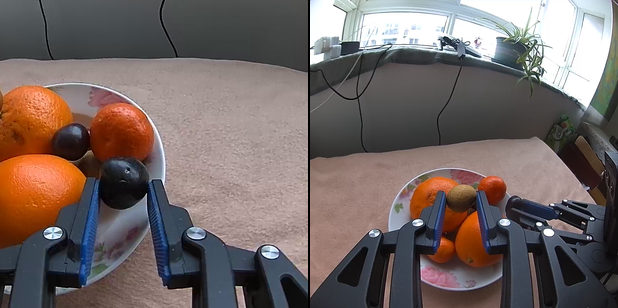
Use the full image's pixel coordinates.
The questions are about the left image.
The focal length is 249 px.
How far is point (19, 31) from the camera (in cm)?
46.3
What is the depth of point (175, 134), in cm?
20.6
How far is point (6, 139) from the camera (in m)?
0.153
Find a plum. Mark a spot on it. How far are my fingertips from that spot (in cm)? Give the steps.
Where the fingertips would meet: at (123, 192), depth: about 12.9 cm
Plum: at (123, 182), depth: about 11.5 cm
Ahead = object depth - fingertip depth = 11.5 - 12.9 = -1.4 cm
Right of the fingertips: about 0.0 cm
Down from the fingertips: about -0.9 cm
Total distance = sqrt(ahead^2 + right^2 + down^2) = sqrt((-1.4)^2 + 0.0^2 + (-0.9)^2) = 1.7 cm
